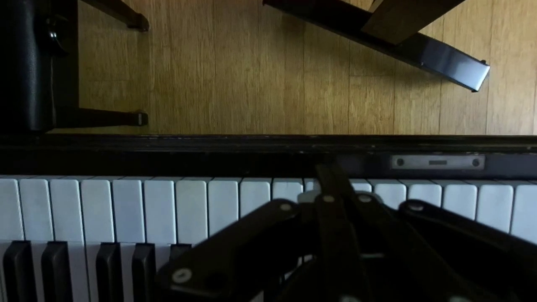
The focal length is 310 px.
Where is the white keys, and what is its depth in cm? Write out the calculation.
Position in the image: (159, 205)
Edge pixels: (145, 224), (175, 223)
Apparent size = √((175 - 145)² + (224 - 223)²) = 30 px
True size ≈ 2.2 cm
Depth = focal length × true size / apparent size = 310 × 2.2 / 30 = 22.7 cm
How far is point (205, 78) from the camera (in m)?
0.947
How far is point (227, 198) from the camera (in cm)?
22.1
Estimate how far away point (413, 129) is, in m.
0.935
